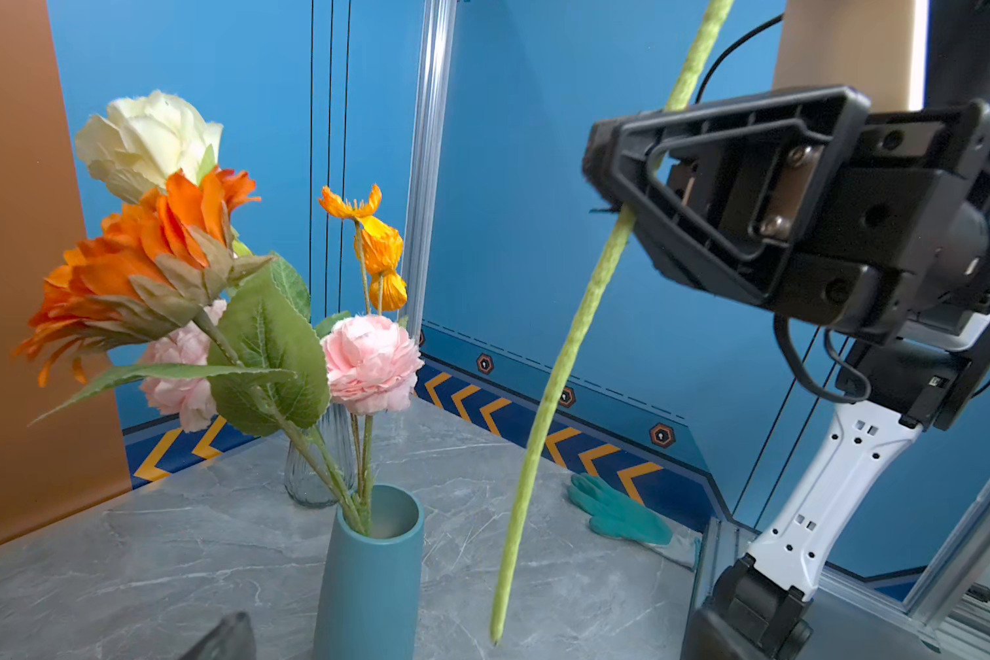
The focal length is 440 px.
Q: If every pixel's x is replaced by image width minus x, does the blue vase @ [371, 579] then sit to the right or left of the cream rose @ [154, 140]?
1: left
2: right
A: 1: left
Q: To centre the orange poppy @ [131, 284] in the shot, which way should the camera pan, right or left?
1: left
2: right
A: 1: left
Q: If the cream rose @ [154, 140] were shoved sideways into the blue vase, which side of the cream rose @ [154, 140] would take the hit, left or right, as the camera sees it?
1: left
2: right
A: 2: right
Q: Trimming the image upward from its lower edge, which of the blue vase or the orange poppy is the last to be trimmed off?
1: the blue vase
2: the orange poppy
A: 2: the orange poppy
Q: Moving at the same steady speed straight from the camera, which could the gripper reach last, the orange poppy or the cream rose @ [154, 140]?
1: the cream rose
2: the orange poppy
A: 1: the cream rose
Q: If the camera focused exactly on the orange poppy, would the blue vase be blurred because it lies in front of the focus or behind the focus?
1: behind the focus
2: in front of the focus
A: 1: behind the focus
